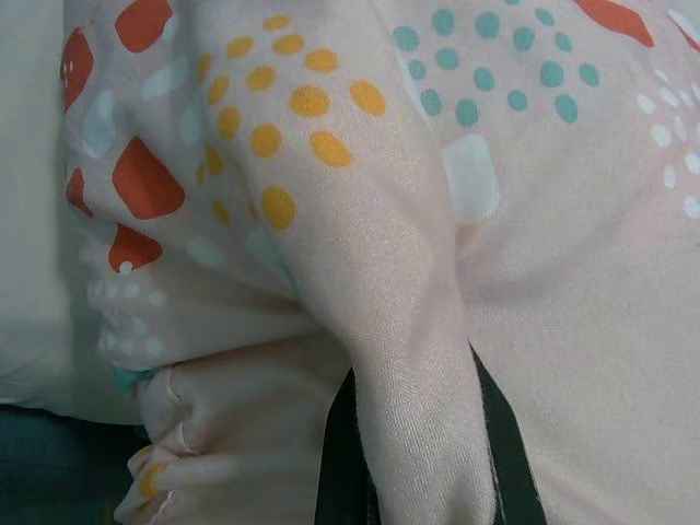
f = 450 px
**How far away does the spot at (436, 119) sit from the point where this was shot?**
about 106 millimetres

**How far away does the spot at (330, 476) sit from the point where this was shot?**
about 64 millimetres

**How far away does the spot at (153, 361) sit from the point where this was shot?**
about 127 millimetres

**How far away does the spot at (120, 349) sit from the point where this was shot?**
about 131 millimetres

**How far away does the spot at (506, 286) sit from the point where this was shot?**
about 106 millimetres

**How far away does the spot at (436, 49) sit from the point where this was shot?**
about 110 millimetres

**Estimate the true distance between the spot at (371, 432) and the spot at (330, 476).**
about 8 millimetres

